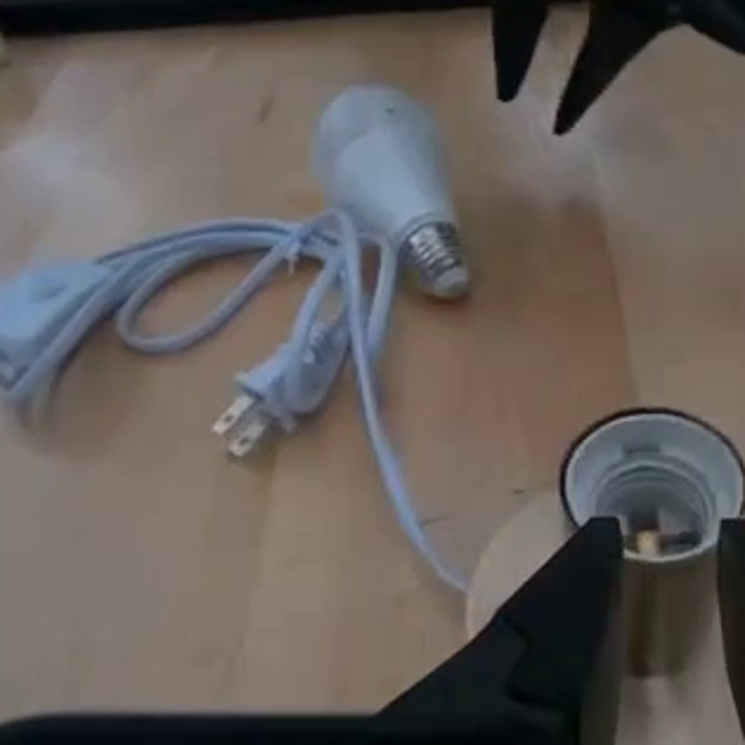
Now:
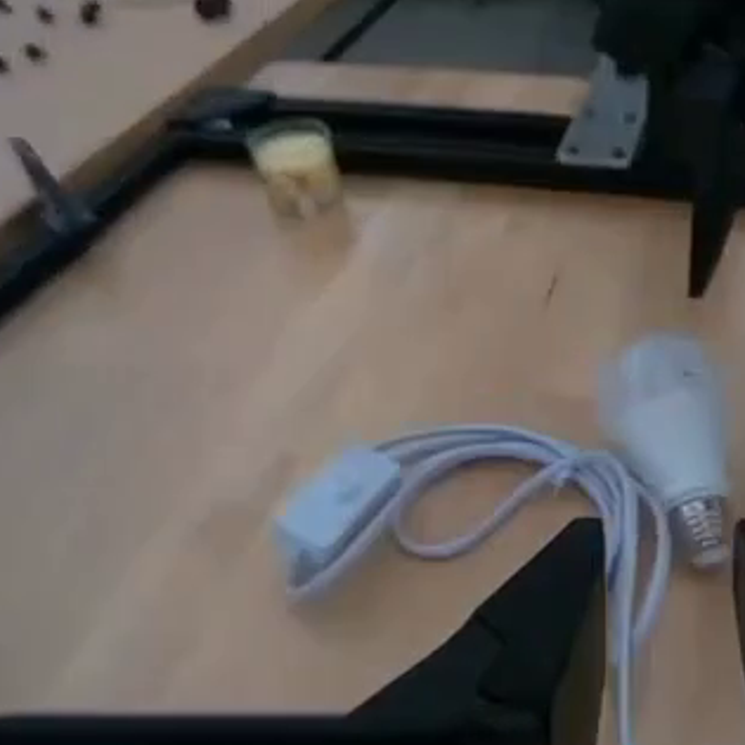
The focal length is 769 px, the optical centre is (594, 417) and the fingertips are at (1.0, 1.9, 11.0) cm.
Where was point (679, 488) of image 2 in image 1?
[404, 220]
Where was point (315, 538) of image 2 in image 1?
[12, 334]
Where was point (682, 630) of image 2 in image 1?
[428, 353]
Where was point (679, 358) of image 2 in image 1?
[379, 100]
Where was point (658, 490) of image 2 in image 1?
[383, 227]
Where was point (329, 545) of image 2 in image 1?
[31, 340]
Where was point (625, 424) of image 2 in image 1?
[336, 173]
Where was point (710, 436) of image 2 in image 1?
[426, 169]
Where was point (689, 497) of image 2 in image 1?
[415, 227]
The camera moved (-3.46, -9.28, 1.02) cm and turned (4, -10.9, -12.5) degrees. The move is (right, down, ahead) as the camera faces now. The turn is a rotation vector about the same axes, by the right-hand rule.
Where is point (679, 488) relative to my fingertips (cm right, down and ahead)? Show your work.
In image 1: (404, 220)
Lens distortion: small
Corrected for the turn = (404, 220) rotated by (-4, 10.9, 12.5) degrees = (594, 261)
Parallax in y = 261 - 488 = -227 px
Pixels from centre = 261 - 417 = -156 px
Depth = (focal length * move down - pixels from centre * move ahead) / parallax = (769 * (-9.28) - (-156) * 1.02) / (-227) = (-7136.32 - (-159.12)) / (-227) = -6977.2 / (-227) = 30.7 cm
Right of the camera = (x - centre x) * depth / focal length = (679 - 594) * 30.7 / 769 = 3.4 cm
Down from the camera = (y - centre y) * depth / focal length = (488 - 417) * 30.7 / 769 = 2.8 cm
Offset = (right, down, depth) - fingertips = (3.4, 2.8, 30.7) - (1.0, 1.9, 11.0) = (2.4, 0.9, 19.7) cm
Between the fingers? no
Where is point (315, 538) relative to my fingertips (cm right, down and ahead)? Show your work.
In image 1: (12, 334)
Lens distortion: small
Corrected for the turn = (12, 334) rotated by (-4, 10.9, 12.5) degrees = (240, 299)
Parallax in y = 299 - 538 = -239 px
Pixels from centre = 299 - 417 = -118 px
Depth = (focal length * move down - pixels from centre * move ahead) / parallax = (769 * (-9.28) - (-118) * 1.02) / (-239) = (-7136.32 - (-120.36)) / (-239) = -7015.96 / (-239) = 29.4 cm
Right of the camera = (x - centre x) * depth / focal length = (315 - 594) * 29.4 / 769 = -10.7 cm
Down from the camera = (y - centre y) * depth / focal length = (538 - 417) * 29.4 / 769 = 4.6 cm
Offset = (right, down, depth) - fingertips = (-10.7, 4.6, 29.4) - (1.0, 1.9, 11.0) = (-11.7, 2.7, 18.4) cm
Between the fingers? no
